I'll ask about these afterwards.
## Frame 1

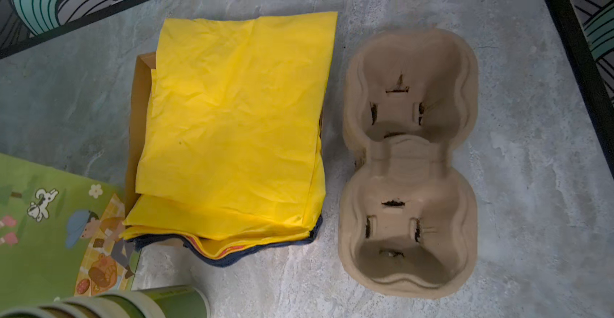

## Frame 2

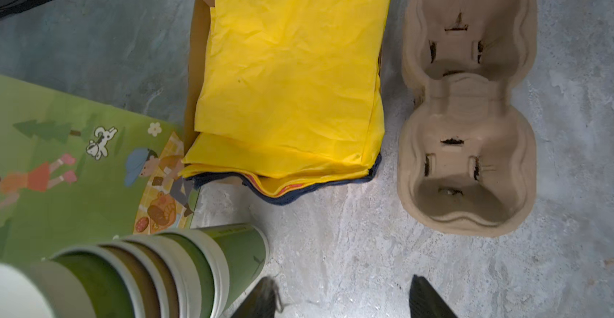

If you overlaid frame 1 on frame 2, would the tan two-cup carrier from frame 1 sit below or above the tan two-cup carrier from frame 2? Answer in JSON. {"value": "below"}
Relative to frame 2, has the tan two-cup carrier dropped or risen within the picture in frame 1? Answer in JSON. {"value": "dropped"}
